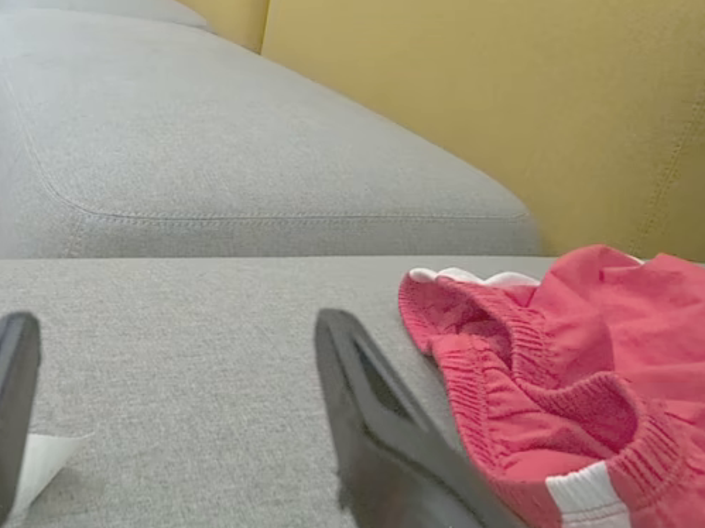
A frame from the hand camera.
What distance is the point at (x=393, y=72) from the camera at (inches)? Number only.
45.6
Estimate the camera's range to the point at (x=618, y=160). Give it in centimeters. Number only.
80.2
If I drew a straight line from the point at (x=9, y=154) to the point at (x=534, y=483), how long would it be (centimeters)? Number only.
64.0
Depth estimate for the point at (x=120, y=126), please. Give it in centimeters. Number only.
68.4
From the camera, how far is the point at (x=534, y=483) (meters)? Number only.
0.247
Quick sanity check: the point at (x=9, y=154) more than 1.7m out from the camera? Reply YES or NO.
NO
